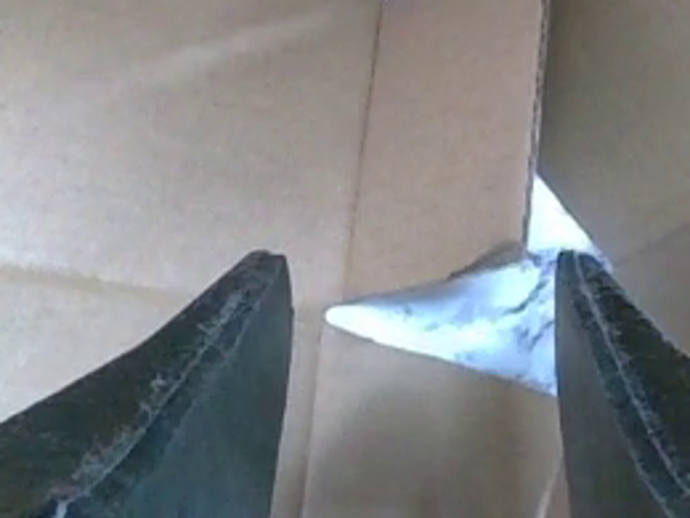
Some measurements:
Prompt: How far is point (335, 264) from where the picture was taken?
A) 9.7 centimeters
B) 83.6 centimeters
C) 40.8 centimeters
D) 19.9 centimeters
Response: D

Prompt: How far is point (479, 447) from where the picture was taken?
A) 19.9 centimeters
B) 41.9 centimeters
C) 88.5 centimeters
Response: A

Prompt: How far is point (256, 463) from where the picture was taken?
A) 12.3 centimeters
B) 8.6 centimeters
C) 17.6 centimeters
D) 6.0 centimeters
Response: A

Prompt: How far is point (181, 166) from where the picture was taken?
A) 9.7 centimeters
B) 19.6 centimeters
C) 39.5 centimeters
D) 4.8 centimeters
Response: B

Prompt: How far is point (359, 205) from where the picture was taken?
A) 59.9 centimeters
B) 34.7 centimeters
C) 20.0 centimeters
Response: C

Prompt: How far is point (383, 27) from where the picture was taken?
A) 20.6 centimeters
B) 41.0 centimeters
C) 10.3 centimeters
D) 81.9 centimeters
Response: A

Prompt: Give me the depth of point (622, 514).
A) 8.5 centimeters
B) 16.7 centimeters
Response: A

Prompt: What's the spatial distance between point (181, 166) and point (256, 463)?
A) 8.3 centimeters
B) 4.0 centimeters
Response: A

